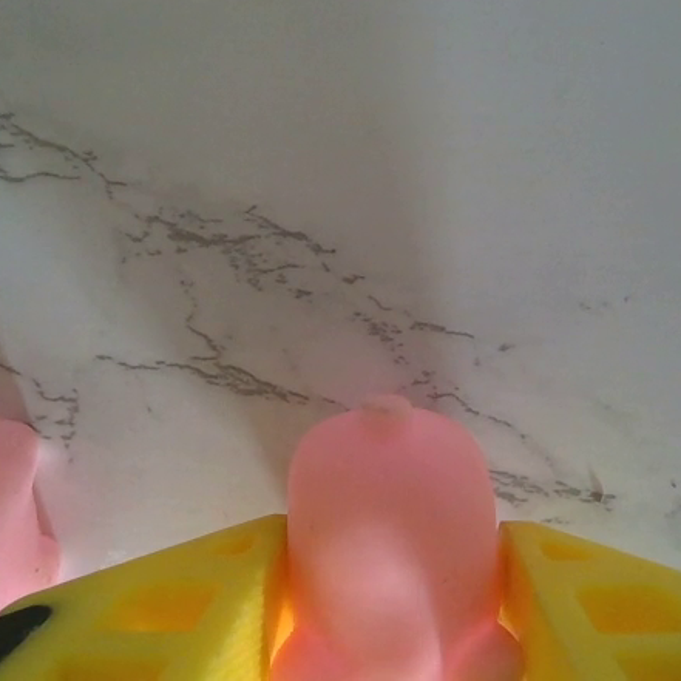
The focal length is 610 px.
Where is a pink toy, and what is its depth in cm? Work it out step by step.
Position in the image: (394, 572)
Opposite edges: (289, 538), (496, 538)
Apparent size = 496 - 289 = 207 px
Real size ≈ 2.7 cm
Distance = focal length · real size / apparent size = 610 · 2.7 / 207 = 8.0 cm
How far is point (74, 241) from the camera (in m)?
0.095
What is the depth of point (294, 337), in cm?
9.7
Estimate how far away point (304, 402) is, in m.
0.097
